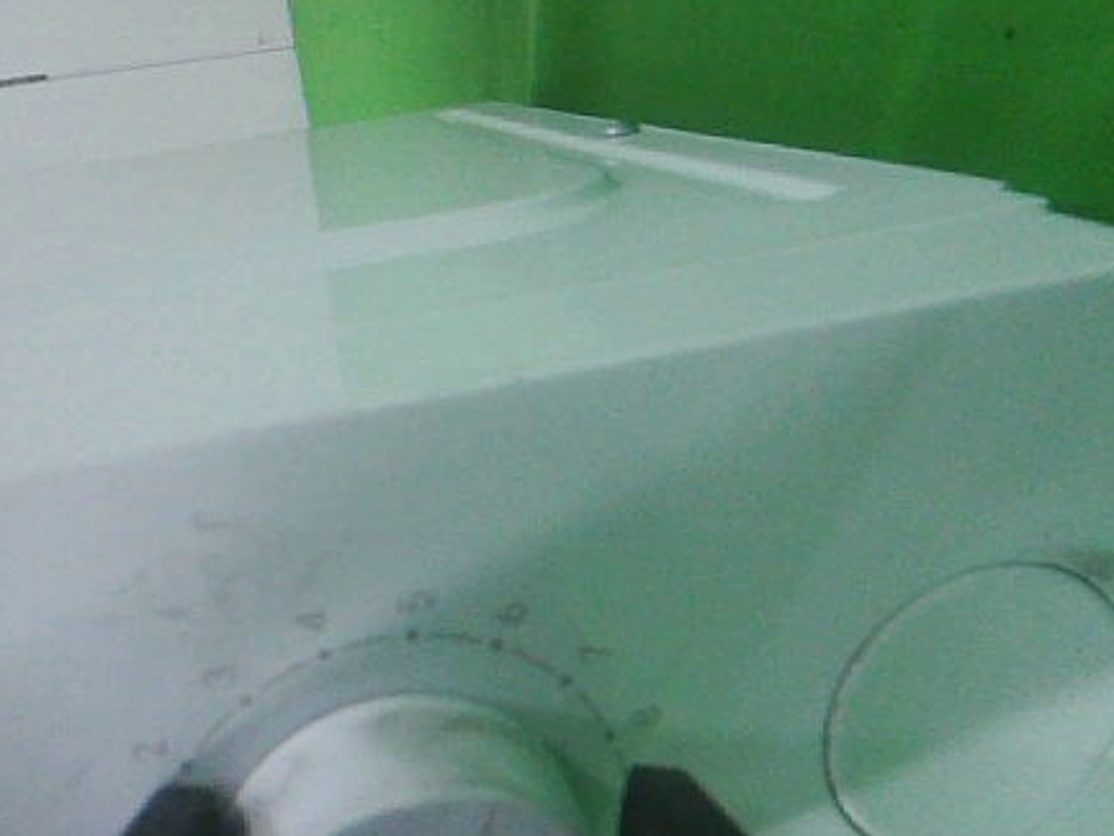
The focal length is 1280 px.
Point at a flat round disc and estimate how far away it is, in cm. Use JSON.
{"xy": [978, 708], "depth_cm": 13.3}
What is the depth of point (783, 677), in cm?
12.8
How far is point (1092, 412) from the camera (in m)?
0.12
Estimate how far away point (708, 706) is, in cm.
12.8
